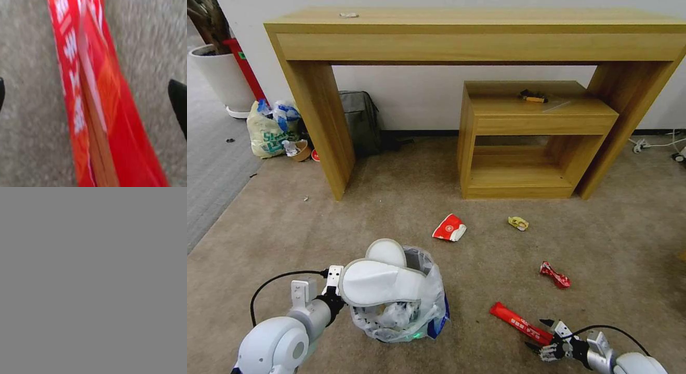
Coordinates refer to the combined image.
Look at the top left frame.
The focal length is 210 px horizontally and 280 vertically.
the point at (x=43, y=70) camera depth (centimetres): 16.3
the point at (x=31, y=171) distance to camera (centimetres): 14.6
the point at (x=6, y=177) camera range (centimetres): 14.4
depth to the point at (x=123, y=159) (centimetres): 10.9
